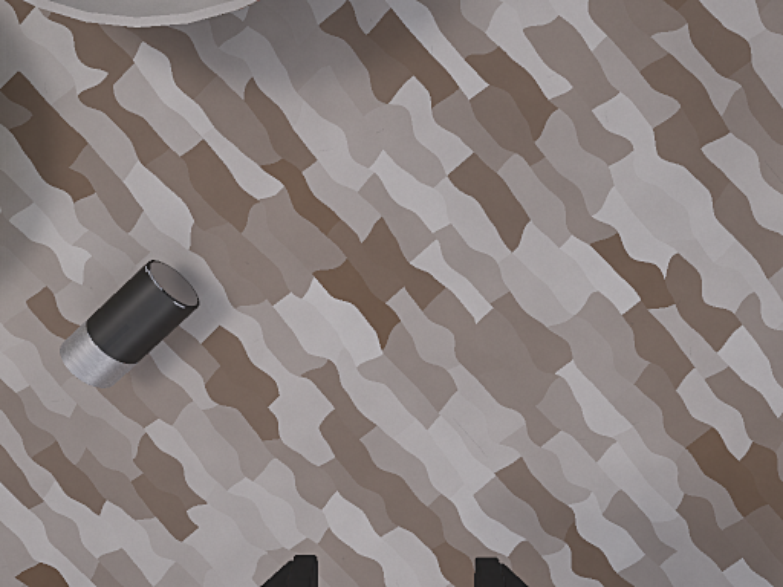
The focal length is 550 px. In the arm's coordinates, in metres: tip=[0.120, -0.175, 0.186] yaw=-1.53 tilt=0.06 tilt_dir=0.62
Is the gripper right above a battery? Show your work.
Battery: pixel (129, 324)
Going straight down, the gripper lands at: (404, 445)
Gap right in the picture ~ -0.105 m
Gap up in the picture ~ 0.056 m
Picture right, in the arm's axes = (cos(yaw), sin(yaw)) = (cos(-1.53), sin(-1.53)) = (0.041, -0.999)
Picture up, in the arm's axes = (-sin(yaw), cos(yaw)) = (0.999, 0.041)
Move = gap right * picture right + gap up * picture up = -0.105 * (0.041, -0.999) + 0.056 * (0.999, 0.041) = (0.052, 0.107) m
New position = tip + move = (0.120, -0.175) + (0.052, 0.107) = (0.172, -0.068) m
Length of the move = sqrt(0.052**2 + 0.107**2) = 0.119 m
Lined up (within 0.02 m)? 0.119 >= 0.02, so no
